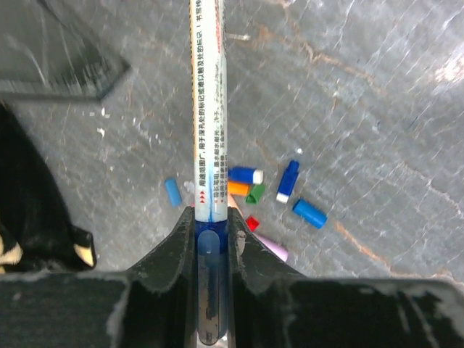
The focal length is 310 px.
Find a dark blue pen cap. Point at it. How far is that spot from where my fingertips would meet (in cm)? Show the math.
Where the fingertips would meet: at (213, 214), depth ≈ 14.9 cm
Dark blue pen cap: at (303, 209), depth ≈ 29.5 cm
Forward = object depth − fingertip depth = 29.5 − 14.9 = 14.6 cm
Right of the fingertips ≈ 8.3 cm
Down from the fingertips ≈ 1.4 cm
Total distance = √(forward² + right² + down²) = √(14.6² + 8.3² + 1.4²) = 16.9 cm
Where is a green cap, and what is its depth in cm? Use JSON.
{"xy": [256, 192], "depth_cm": 29.6}
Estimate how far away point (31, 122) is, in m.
0.407
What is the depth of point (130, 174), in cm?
37.6
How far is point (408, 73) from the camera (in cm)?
23.4
